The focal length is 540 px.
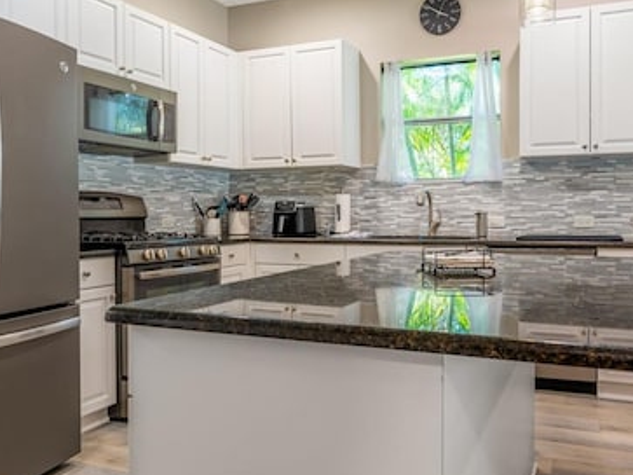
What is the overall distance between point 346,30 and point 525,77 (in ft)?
5.14

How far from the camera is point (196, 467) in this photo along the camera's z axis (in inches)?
47.0

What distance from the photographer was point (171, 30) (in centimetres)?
372

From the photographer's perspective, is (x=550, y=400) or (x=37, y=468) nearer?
(x=37, y=468)

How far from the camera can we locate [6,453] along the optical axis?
2234mm

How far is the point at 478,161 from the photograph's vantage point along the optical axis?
12.7 ft

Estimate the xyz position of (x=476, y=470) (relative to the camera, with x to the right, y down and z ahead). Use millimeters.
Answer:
(353, 504, 1189)

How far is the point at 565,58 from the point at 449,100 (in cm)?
94

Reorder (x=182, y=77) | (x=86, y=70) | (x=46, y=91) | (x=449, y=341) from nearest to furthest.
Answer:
1. (x=449, y=341)
2. (x=46, y=91)
3. (x=86, y=70)
4. (x=182, y=77)

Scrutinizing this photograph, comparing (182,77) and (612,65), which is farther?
(182,77)

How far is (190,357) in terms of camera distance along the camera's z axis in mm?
1186

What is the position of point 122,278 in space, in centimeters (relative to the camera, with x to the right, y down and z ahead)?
(-100, 20, 294)

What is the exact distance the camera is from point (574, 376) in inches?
129

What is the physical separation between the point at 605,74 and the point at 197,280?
2864 millimetres

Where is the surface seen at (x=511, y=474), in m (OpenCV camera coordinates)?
(0.60, 0.71, 1.65)

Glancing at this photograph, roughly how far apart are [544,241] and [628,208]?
2.78ft

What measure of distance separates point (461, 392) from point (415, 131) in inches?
135

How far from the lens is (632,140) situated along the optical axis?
3.23m

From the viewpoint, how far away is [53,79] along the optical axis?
2342 millimetres

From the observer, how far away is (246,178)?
4.80 meters

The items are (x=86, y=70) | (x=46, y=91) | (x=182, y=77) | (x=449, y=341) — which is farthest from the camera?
(x=182, y=77)

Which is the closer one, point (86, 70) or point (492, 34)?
point (86, 70)

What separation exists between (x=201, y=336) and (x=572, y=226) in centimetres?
323
